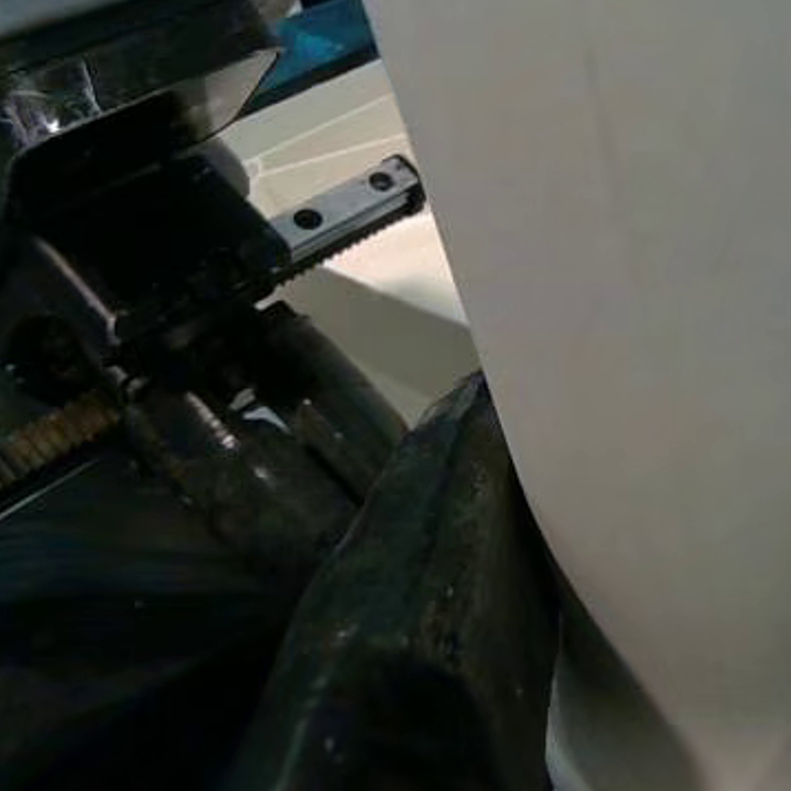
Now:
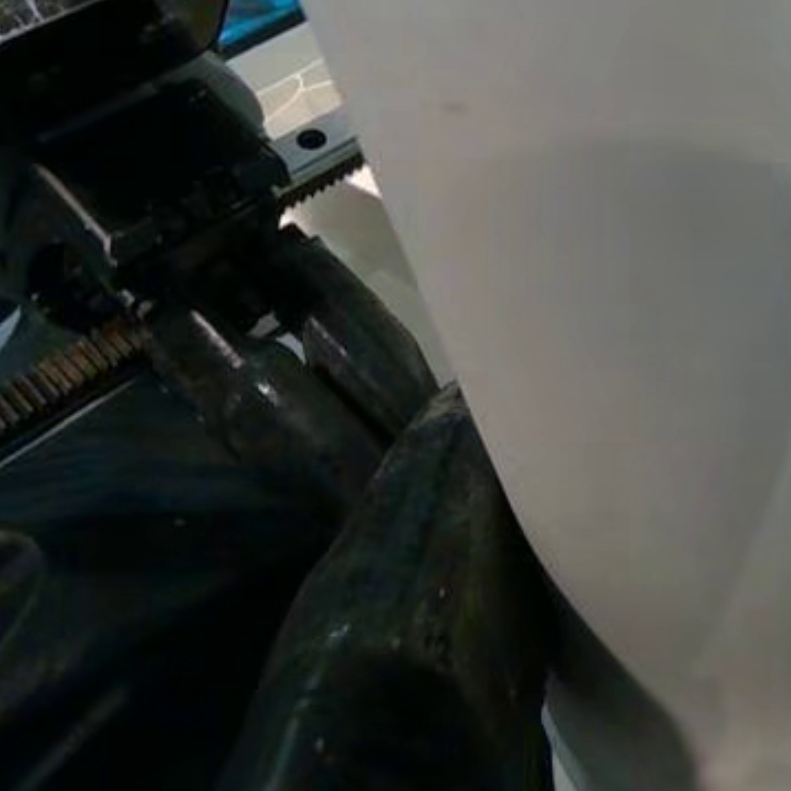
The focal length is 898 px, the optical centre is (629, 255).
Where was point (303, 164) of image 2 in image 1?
[300, 243]
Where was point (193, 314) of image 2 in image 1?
[188, 394]
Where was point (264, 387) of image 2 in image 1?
[260, 470]
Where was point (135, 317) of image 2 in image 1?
[124, 393]
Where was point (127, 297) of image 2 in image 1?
[118, 373]
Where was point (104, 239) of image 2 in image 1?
[108, 318]
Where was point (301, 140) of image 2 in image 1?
[297, 219]
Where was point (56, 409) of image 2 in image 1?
[18, 487]
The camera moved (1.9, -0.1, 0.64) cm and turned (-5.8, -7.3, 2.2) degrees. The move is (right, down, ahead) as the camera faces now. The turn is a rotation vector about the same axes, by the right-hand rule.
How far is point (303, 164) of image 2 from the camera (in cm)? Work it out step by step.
Same point in image 1: (300, 243)
Lens distortion: small
With the camera's turn undone = (300, 243) rotated by (5.8, 7.3, -2.2) degrees = (421, 164)
Disparity in x = 421 - 303 = 118 px
Pixels from centre = 421 - 629 = -208 px
Depth = (focal length * move right - pixels from centre * move ahead) / disparity = (898 * 1.9 - (-208) * 0.64) / 118 = (1706.2 - (-133.12)) / 118 = 1839.32 / 118 = 15.6 cm
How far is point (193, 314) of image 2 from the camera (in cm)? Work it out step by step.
Same point in image 1: (188, 394)
Lens distortion: small
With the camera's turn undone = (188, 394) rotated by (5.8, 7.3, -2.2) degrees = (330, 311)
Disparity in x = 330 - 193 = 137 px
Pixels from centre = 330 - 629 = -299 px
Depth = (focal length * move right - pixels from centre * move ahead) / disparity = (898 * 1.9 - (-299) * 0.64) / 137 = (1706.2 - (-191.36)) / 137 = 1897.56 / 137 = 13.9 cm
